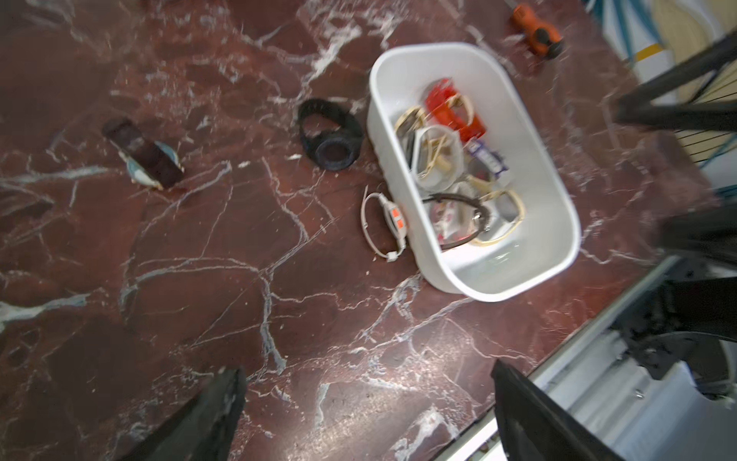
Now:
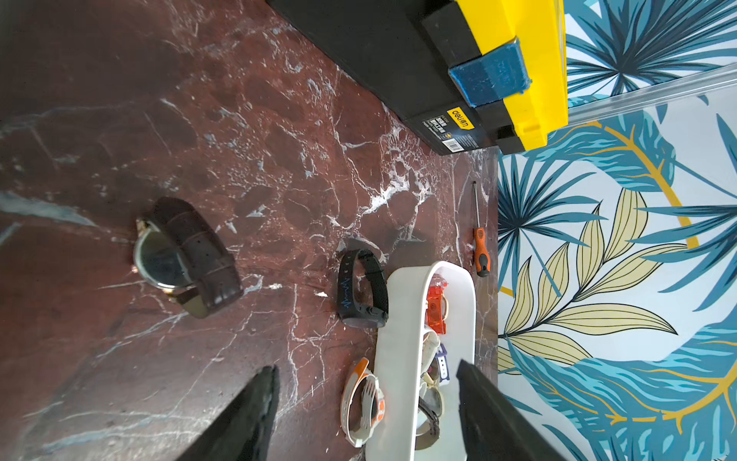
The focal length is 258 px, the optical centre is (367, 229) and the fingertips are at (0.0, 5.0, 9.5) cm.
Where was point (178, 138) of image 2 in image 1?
[130, 106]
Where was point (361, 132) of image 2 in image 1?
[272, 21]
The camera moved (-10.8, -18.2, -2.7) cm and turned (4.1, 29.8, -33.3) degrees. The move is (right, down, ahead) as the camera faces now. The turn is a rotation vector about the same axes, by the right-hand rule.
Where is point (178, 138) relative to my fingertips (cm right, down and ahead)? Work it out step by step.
In image 1: (130, 106)
Lens distortion: small
Without the rotation = (130, 106) rotated by (-4.1, -29.8, 33.3) degrees = (-51, -224)
Disparity in y = -224 − 138 = -362 px
Pixels from centre = -224 − 229 = -453 px
Depth = (focal length × move down − pixels from centre × move ahead) ÷ disparity = (258 × (-18.2) − (-453) × (-2.7)) ÷ (-362) = (-4695.6 − 1223.1) ÷ (-362) = -5918.7 ÷ (-362) = 16.3 cm
Right of the camera ≈ -12.0 cm
Down from the camera ≈ -5.5 cm
From the fingertips = (right, down, depth) − fingertips = (-12.0, -5.5, 16.3) − (0.0, 5.0, 9.5) = (-12.0, -10.5, 6.8) cm
Is that point where the fingertips would close? no
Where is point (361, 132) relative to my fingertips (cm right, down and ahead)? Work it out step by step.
In image 1: (272, 21)
Lens distortion: small
Without the rotation = (272, 21) rotated by (-4.1, -29.8, 33.3) degrees = (266, -53)
Disparity in y = -53 − 132 = -185 px
Pixels from centre = -53 − 229 = -282 px
Depth = (focal length × move down − pixels from centre × move ahead) ÷ disparity = (258 × (-18.2) − (-282) × (-2.7)) ÷ (-185) = (-4695.6 − 761.4) ÷ (-185) = -5457 ÷ (-185) = 29.5 cm
Right of the camera ≈ -0.8 cm
Down from the camera ≈ -10.4 cm
From the fingertips = (right, down, depth) − fingertips = (-0.8, -10.4, 29.5) − (0.0, 5.0, 9.5) = (-0.8, -15.4, 20.0) cm
Is that point where the fingertips would close? no
